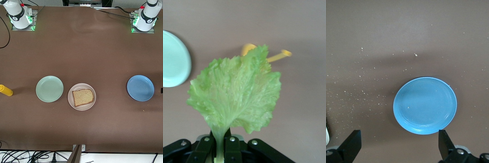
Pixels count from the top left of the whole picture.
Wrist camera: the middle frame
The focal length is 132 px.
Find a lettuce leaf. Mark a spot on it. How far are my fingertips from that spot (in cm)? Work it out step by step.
Where the fingertips would meet: pixel (222, 129), depth ≈ 16.4 cm
Lettuce leaf: pixel (235, 91), depth ≈ 12.3 cm
Forward = object depth - fingertip depth = 12.3 - 16.4 = -4.1 cm
Right of the fingertips ≈ 1.5 cm
Down from the fingertips ≈ -5.1 cm
Distance = sqrt(forward^2 + right^2 + down^2) = sqrt((-4.1)^2 + 1.5^2 + (-5.1)^2) = 6.7 cm
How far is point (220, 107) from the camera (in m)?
0.12
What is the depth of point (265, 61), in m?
0.13
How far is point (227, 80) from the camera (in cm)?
12.2
